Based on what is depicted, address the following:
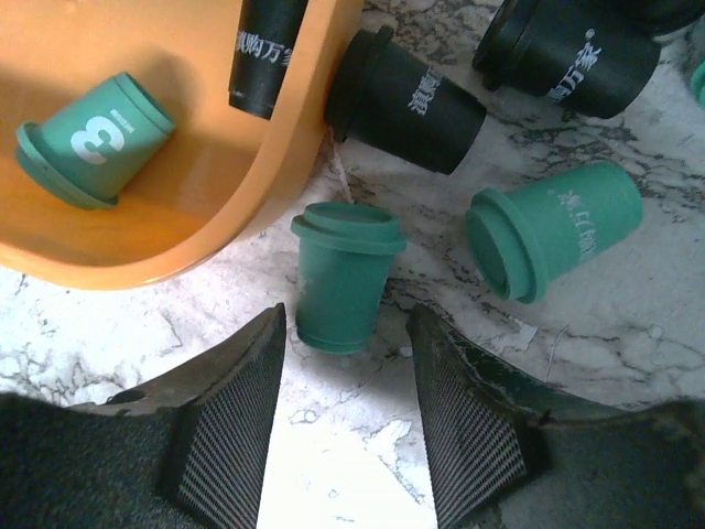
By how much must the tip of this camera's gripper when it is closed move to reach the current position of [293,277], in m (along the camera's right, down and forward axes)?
(-0.017, -0.014, 0.011)

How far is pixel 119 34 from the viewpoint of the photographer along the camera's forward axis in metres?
0.16

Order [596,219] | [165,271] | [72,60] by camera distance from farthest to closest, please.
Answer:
[72,60] → [596,219] → [165,271]

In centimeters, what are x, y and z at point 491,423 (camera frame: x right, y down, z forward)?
(1.9, 2.2, 6.0)

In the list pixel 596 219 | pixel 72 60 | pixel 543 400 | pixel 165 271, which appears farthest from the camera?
pixel 72 60

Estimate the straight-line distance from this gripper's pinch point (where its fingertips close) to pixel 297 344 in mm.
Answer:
23

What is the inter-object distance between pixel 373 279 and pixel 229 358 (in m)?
0.05

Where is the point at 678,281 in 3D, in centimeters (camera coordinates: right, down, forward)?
(10.5, 0.5, 13.9)

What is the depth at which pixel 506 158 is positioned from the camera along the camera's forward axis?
0.15 meters

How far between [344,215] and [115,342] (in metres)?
0.11

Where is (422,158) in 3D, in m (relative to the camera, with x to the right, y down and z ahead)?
(0.021, -0.033, 0.133)

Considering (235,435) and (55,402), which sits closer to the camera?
(235,435)

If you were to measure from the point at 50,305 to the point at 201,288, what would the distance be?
0.07m

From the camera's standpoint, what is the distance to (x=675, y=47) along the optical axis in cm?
13.6

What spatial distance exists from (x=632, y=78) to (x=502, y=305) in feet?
0.25

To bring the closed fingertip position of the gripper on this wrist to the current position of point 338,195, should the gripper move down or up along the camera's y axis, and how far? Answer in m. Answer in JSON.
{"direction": "up", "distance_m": 0.044}

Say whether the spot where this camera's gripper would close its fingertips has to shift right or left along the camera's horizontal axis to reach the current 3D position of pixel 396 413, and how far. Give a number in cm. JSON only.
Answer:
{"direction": "right", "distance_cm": 2.1}

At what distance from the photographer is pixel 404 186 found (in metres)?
0.15

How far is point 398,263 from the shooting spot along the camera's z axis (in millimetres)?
154

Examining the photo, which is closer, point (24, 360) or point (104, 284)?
point (104, 284)

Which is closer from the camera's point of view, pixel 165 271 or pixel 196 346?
pixel 165 271

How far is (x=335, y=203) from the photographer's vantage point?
0.14 meters

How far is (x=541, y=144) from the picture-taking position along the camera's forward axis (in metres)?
0.14

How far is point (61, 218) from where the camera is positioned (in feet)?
0.43

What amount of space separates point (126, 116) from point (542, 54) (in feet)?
0.42

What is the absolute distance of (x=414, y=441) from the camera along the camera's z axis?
0.16 meters

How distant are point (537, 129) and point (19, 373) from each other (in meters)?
0.23
